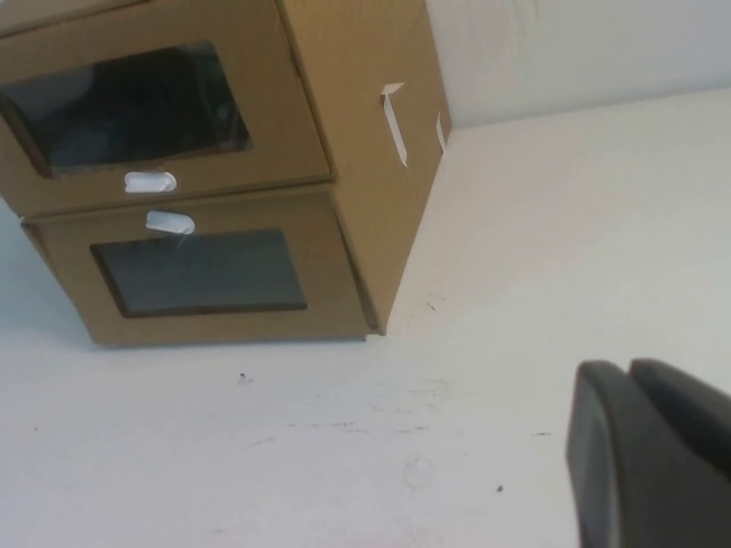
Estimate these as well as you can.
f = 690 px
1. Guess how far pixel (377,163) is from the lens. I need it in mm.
559
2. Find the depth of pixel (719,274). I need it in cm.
51.2
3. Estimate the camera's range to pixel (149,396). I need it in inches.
23.0
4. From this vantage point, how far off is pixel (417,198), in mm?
671
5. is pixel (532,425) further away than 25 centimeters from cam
yes
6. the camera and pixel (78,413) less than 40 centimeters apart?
no
